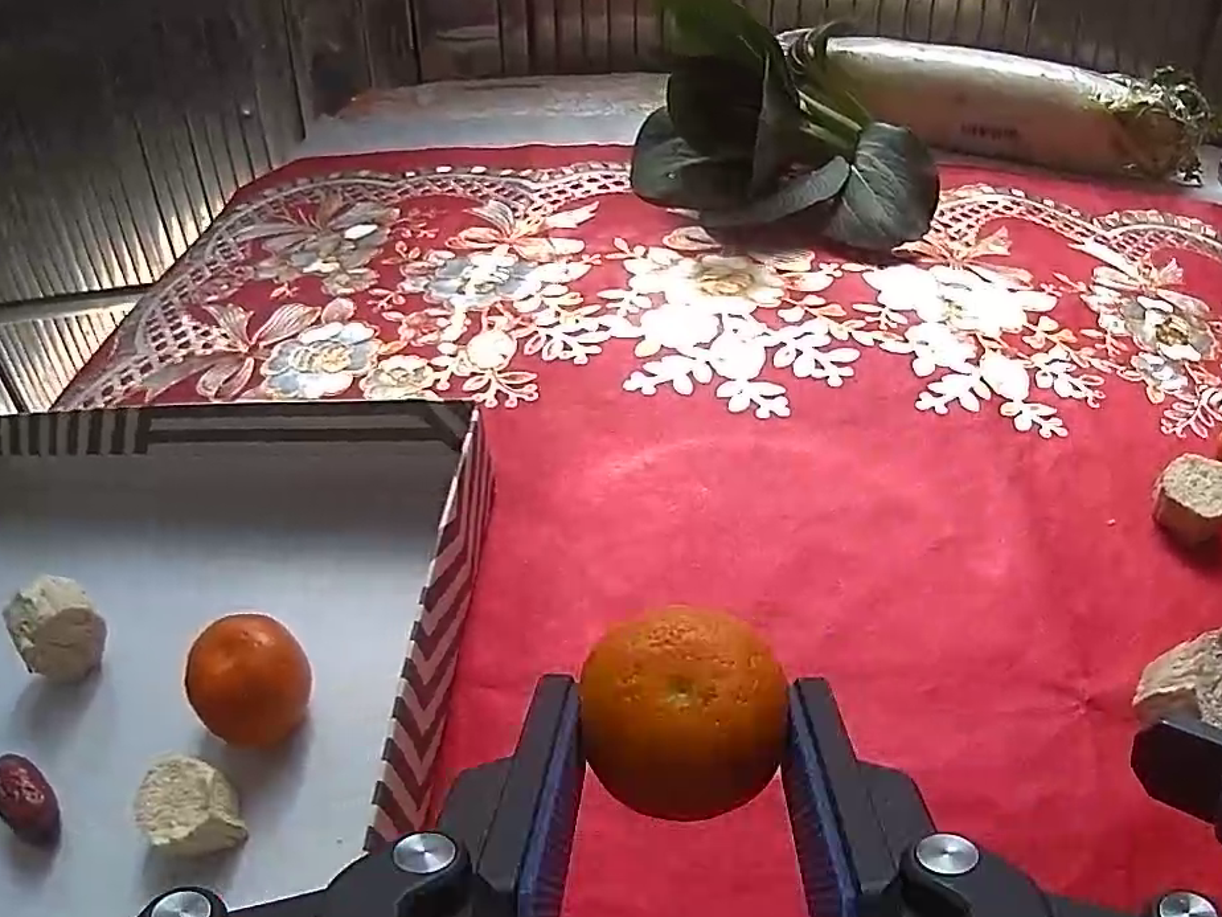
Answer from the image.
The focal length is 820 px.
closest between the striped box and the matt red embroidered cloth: striped box
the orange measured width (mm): 29
